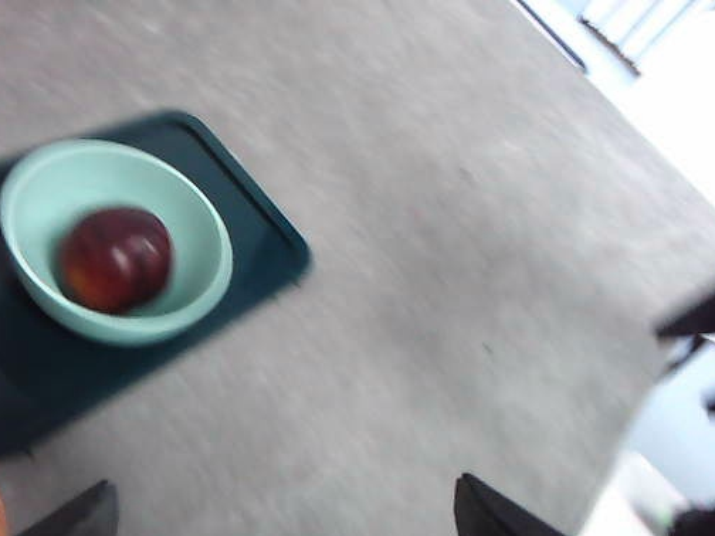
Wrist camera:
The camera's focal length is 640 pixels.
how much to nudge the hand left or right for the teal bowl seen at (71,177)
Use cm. 12.9 cm to the left.
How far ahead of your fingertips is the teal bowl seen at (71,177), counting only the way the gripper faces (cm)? 28.5 cm.
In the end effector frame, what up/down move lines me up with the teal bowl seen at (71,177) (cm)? 2.8 cm up.
